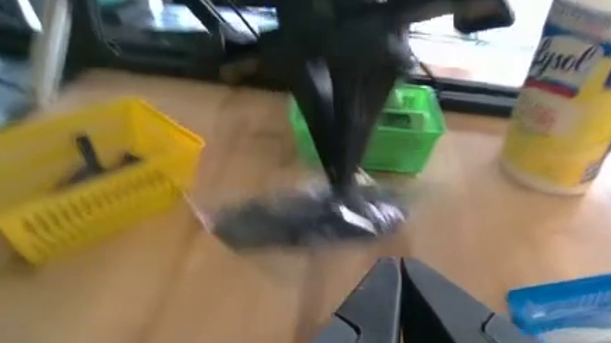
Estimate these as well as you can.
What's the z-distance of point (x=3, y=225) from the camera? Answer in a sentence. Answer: From where the picture was taken, point (x=3, y=225) is about 0.304 m away.
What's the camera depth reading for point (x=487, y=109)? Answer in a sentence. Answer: The depth of point (x=487, y=109) is 0.593 m.
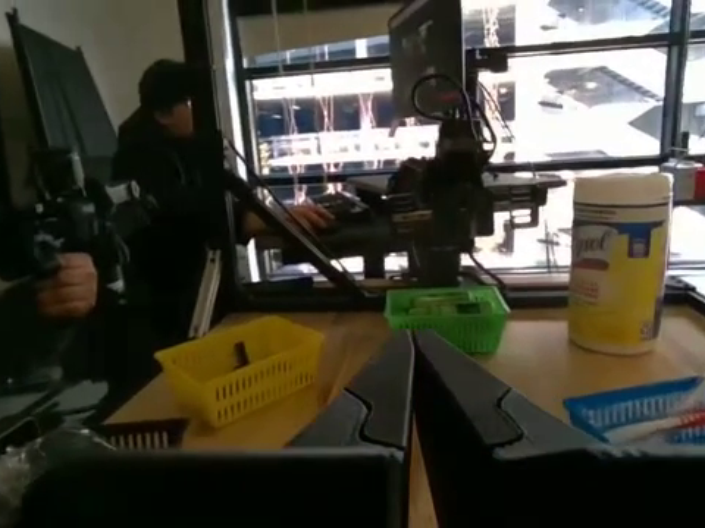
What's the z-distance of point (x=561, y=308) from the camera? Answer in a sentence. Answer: From where the picture was taken, point (x=561, y=308) is about 0.719 m away.
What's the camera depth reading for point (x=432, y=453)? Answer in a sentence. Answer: The depth of point (x=432, y=453) is 0.084 m.
